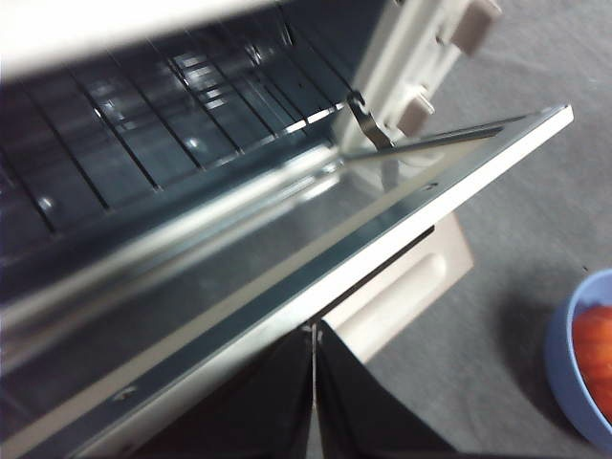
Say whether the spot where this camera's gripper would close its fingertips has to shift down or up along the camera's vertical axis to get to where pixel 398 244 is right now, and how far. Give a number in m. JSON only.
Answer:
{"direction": "up", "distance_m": 0.023}

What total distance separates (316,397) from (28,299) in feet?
0.74

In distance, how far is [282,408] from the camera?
77mm

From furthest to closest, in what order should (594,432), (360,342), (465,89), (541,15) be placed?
(541,15) → (465,89) → (594,432) → (360,342)

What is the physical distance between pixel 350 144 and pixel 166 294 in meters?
0.17

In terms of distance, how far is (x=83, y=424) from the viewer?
95 mm

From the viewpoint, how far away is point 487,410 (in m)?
0.30

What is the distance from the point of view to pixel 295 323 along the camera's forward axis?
0.11 meters

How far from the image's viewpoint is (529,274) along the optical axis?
35.8 centimetres

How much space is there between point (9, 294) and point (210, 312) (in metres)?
0.18

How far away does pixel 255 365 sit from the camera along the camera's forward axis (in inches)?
4.18

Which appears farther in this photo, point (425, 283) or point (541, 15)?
point (541, 15)

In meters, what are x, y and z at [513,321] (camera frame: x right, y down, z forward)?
(0.153, 0.070, 0.334)

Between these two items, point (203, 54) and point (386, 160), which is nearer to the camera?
point (386, 160)

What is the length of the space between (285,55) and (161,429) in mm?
286

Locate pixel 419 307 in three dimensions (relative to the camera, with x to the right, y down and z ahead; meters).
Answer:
(0.045, 0.033, 0.183)

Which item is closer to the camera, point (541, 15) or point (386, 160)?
point (386, 160)

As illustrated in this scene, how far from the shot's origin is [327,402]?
3.42 inches

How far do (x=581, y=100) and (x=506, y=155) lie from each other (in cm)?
43.6

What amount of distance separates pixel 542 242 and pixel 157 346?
34.8cm

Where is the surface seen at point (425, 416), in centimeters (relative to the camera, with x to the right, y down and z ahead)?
(7.3, 12.2, 28.4)

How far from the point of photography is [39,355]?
24.5 cm

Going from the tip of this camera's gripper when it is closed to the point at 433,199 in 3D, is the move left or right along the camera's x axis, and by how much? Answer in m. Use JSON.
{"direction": "right", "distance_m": 0.037}

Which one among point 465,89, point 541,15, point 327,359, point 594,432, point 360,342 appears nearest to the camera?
point 327,359

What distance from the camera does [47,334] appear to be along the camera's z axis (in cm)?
25.0

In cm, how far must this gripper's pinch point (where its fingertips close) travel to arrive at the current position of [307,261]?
1.7

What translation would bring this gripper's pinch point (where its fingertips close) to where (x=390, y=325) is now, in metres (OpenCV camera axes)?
(0.031, 0.012, 0.042)
